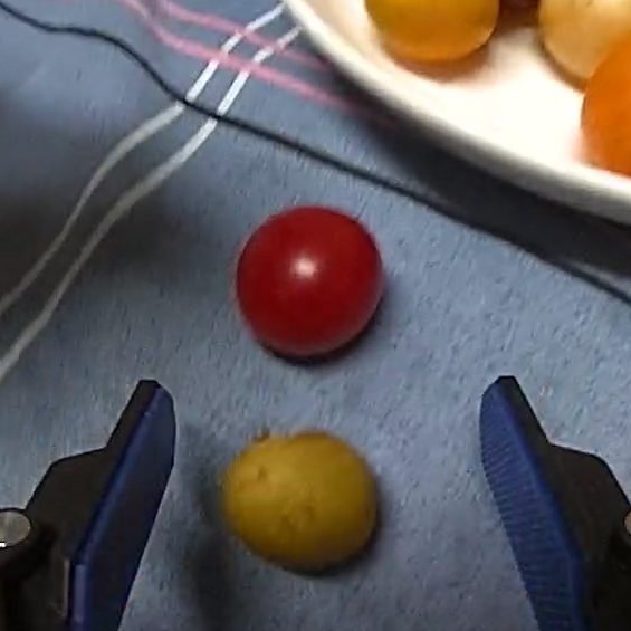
Input: how wide would u say the red fruit at [306, 269] is
Answer in m.
Output: 0.031 meters
Input: Length of the straight line joining the small yellow fruit at [299, 496] and the white plate at [510, 107] (m)?
Output: 0.123 meters
Input: How far does the small yellow fruit at [299, 496] lie from the point of view of this shot (m)?
Output: 0.109 meters
